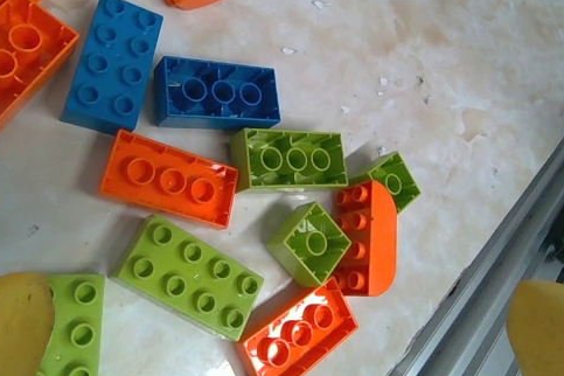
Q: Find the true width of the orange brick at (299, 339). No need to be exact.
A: Approx. 0.03 m
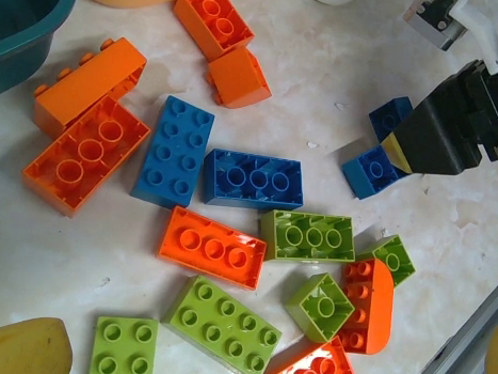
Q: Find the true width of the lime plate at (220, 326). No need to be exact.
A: Approx. 0.03 m
